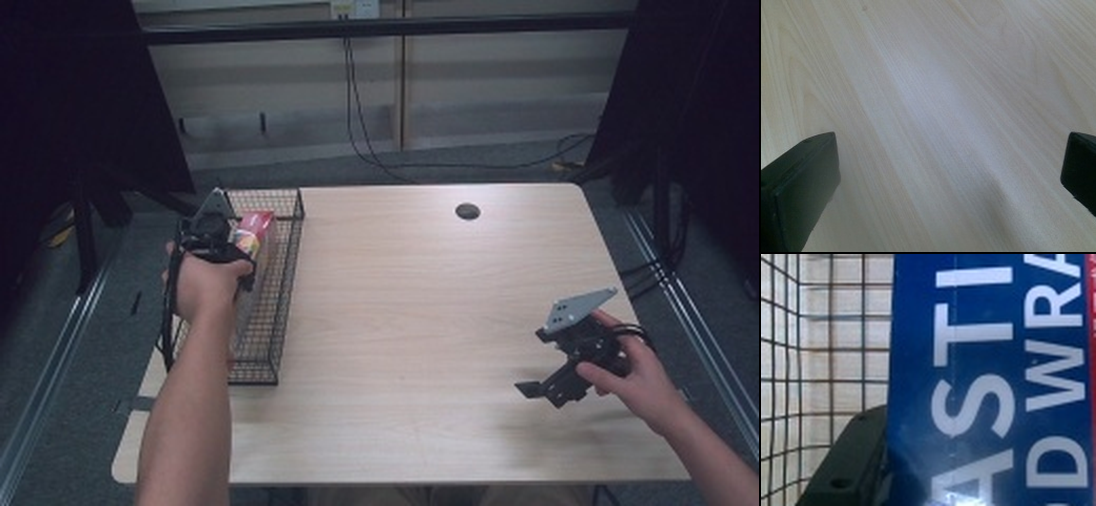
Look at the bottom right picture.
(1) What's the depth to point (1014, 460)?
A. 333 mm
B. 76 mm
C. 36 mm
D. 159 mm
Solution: B
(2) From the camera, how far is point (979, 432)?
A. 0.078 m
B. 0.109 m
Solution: A
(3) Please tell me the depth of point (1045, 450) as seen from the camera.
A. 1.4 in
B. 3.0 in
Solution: B
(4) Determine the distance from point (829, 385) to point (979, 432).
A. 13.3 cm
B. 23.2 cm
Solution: A
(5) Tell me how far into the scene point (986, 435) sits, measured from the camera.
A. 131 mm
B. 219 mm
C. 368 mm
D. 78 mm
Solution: D
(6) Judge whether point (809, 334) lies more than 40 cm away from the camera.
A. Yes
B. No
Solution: B
